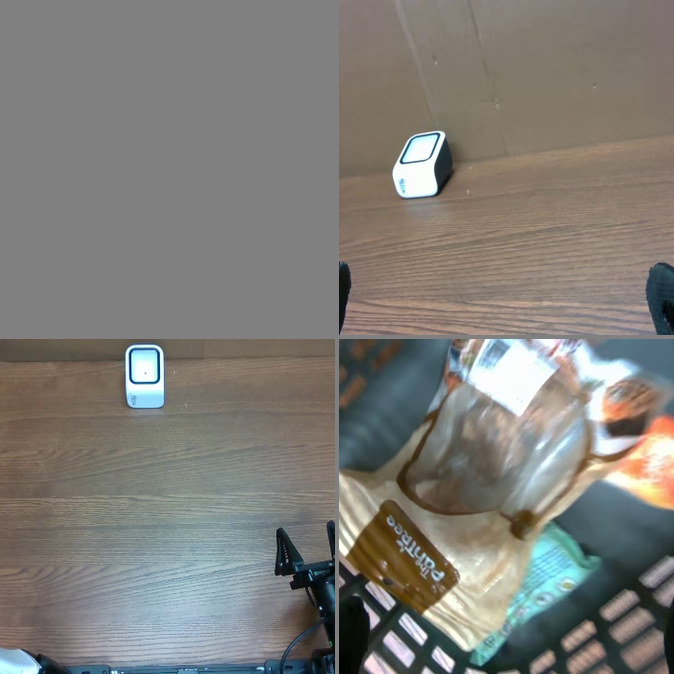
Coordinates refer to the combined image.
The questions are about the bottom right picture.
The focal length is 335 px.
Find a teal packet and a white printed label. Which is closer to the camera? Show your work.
Teal packet: pixel (551, 580), depth: about 23.4 cm
White printed label: pixel (515, 368), depth: about 20.7 cm
Depths: 20.7 < 23.4
Answer: white printed label
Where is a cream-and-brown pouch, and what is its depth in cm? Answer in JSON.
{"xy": [470, 508], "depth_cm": 22.1}
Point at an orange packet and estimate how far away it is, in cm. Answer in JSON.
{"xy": [663, 461], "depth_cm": 21.3}
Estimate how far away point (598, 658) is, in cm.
20.5
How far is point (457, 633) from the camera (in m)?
0.229
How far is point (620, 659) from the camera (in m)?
0.191
